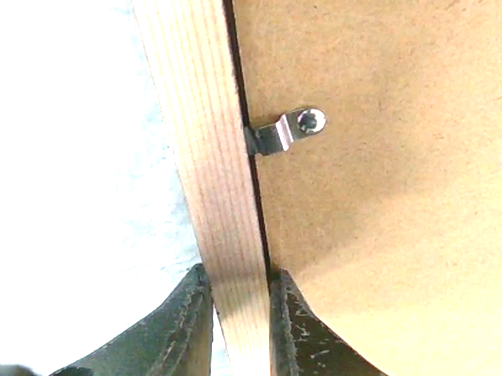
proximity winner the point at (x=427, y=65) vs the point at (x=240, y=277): point at (x=427, y=65)
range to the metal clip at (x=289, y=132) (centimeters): 12.3
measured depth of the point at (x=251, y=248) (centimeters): 13.4
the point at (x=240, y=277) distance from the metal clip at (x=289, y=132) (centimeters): 4.2
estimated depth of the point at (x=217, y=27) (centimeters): 10.1
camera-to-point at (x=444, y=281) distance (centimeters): 15.7
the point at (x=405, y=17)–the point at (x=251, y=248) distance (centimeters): 6.4
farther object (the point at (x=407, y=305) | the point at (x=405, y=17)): point at (x=407, y=305)
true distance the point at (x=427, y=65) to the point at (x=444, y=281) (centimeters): 7.2
